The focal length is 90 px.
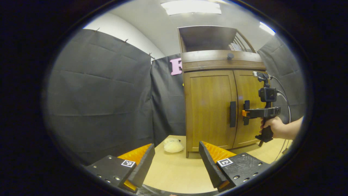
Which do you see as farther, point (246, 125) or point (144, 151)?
point (246, 125)

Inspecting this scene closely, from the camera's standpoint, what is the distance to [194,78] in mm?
418

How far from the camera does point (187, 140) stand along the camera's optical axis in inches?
16.38

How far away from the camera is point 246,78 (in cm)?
33.4

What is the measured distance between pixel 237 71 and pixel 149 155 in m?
0.522

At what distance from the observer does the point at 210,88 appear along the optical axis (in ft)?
1.306

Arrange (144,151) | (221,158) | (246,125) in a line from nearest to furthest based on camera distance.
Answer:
(221,158)
(144,151)
(246,125)

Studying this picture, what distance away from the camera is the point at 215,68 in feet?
1.263

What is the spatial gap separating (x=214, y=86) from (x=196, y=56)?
0.689ft

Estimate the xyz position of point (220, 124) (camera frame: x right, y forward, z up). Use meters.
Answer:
(0.233, 0.376, -0.139)

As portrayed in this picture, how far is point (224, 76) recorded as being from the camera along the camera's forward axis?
0.376 m

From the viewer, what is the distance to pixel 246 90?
33.5 cm

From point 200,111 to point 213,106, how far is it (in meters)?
0.069

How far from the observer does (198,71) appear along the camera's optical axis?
41.3cm

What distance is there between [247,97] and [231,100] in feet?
0.332

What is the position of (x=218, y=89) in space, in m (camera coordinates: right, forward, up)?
(0.219, 0.388, 0.060)

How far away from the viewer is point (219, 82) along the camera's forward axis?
38.6cm

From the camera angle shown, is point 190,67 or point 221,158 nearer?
point 221,158

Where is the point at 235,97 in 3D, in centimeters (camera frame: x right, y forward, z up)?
(31.4, 35.5, 1.4)

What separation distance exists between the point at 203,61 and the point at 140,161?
1.634 feet

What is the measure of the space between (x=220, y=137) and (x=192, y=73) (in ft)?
1.327

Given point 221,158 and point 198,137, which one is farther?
point 198,137

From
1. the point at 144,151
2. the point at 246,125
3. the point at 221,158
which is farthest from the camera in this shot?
the point at 246,125
